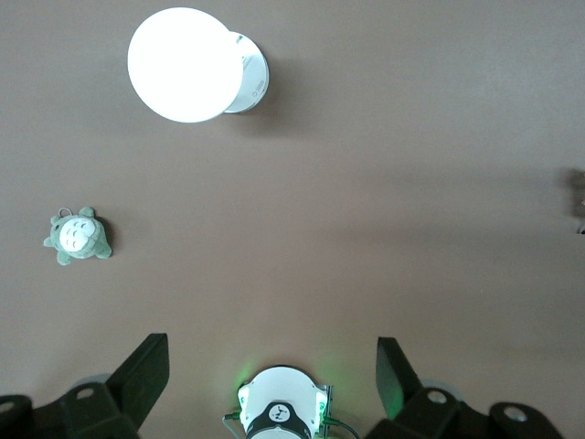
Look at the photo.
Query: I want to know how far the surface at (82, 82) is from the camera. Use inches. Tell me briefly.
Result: The camera sees the surface at (82, 82) at a depth of 23.0 in.
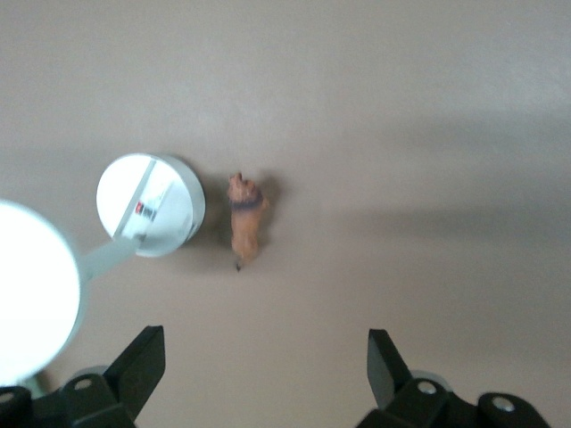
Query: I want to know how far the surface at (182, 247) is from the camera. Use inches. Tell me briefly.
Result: The camera sees the surface at (182, 247) at a depth of 17.1 in.
